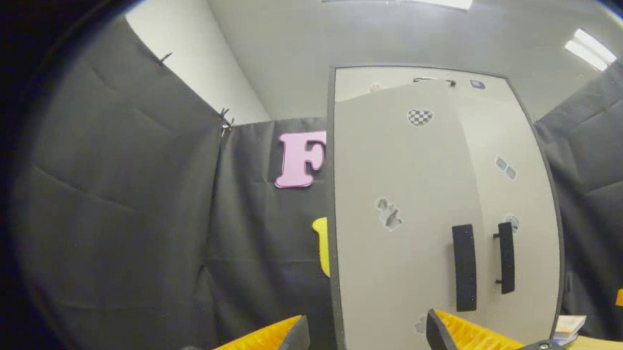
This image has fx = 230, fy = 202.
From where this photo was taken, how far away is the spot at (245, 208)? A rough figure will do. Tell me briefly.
The spot at (245, 208) sits 106 centimeters from the camera.

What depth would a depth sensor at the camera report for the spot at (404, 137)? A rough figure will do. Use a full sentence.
From the lens, the spot at (404, 137) is about 41 centimeters away.

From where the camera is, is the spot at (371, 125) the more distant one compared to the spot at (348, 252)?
Yes.

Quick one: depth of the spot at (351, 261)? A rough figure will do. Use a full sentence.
Along the camera's viewing axis, the spot at (351, 261) is 39 centimeters out.

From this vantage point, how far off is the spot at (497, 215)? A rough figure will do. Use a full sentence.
By my estimate, the spot at (497, 215) is 34 centimeters from the camera.

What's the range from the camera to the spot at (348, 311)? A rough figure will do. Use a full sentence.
Seen from the camera, the spot at (348, 311) lies at a depth of 36 centimeters.

